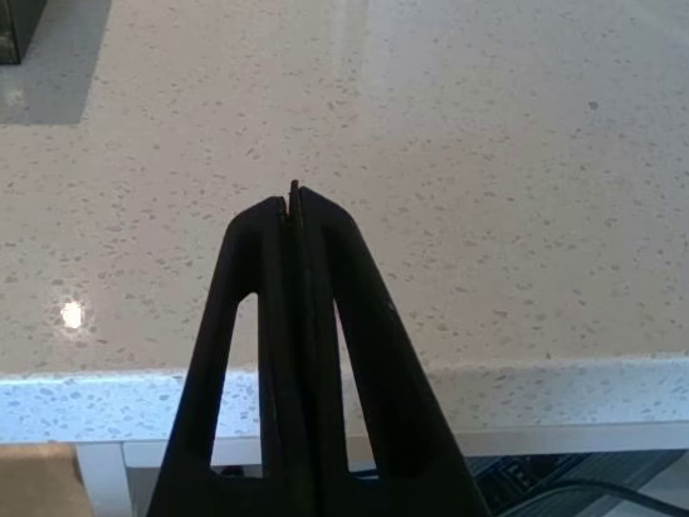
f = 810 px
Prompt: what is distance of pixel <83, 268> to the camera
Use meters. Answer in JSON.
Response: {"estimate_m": 0.289}

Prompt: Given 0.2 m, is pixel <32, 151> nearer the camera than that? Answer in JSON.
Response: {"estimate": false}

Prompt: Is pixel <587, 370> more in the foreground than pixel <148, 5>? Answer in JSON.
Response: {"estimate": true}

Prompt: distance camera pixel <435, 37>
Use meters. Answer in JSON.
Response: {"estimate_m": 0.420}

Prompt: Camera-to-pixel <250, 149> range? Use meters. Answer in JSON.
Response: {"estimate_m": 0.346}

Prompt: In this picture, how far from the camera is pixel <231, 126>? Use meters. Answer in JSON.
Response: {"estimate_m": 0.358}

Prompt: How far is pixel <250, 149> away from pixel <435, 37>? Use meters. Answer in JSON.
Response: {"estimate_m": 0.130}

